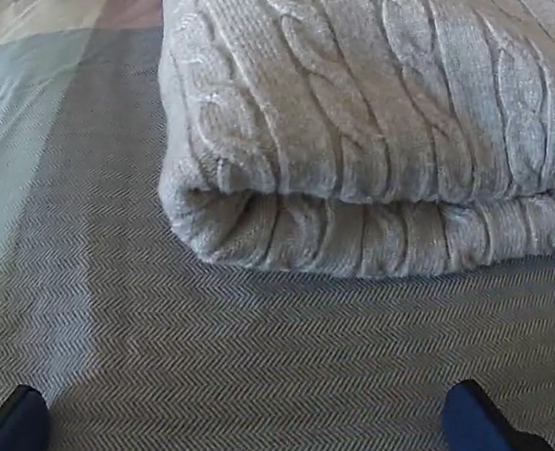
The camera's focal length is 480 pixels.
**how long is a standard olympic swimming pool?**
An Olympic pool is 50 metres long.

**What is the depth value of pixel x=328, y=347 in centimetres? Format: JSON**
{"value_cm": 11.9}

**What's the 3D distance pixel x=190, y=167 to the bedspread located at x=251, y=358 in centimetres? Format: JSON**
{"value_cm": 4.9}

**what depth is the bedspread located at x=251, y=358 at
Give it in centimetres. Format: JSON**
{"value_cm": 11.5}

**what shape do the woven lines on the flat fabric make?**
They make a zigzag, herringbone shape.

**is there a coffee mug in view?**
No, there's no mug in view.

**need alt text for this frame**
Folded cable-knit item on patterned fabric

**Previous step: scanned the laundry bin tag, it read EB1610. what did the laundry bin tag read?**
The laundry bin tag read EB1610.

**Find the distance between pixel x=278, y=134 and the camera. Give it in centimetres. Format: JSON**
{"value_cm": 10.3}

